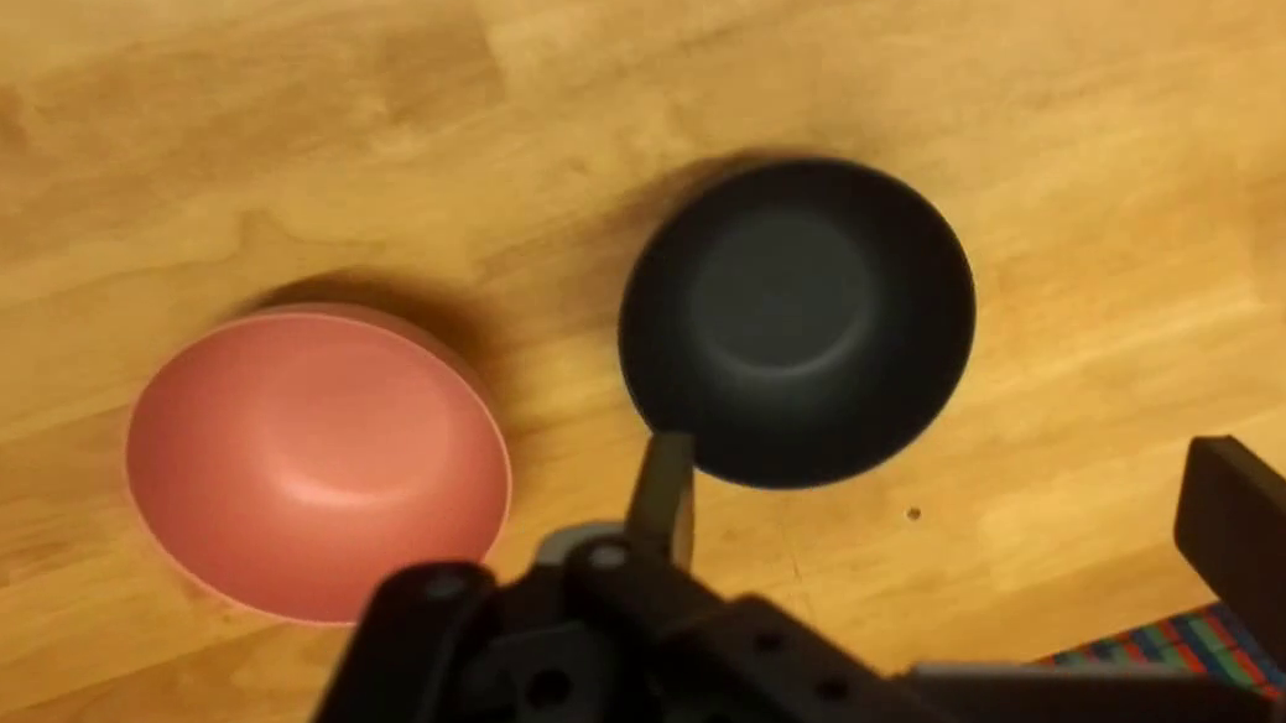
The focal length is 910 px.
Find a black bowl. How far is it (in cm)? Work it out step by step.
Pixel: (796, 321)
Endpoints: (671, 216), (925, 429)
Apparent size = √((925 - 671)² + (429 - 216)²) = 331 px
Actual size ≈ 16.5 cm
Depth = focal length · actual size / apparent size = 910 · 16.5 / 331 = 45.4 cm
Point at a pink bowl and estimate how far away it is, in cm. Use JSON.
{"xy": [321, 463], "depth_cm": 49.4}
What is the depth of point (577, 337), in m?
0.488
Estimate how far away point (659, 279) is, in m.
0.446
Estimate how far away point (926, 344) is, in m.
0.464
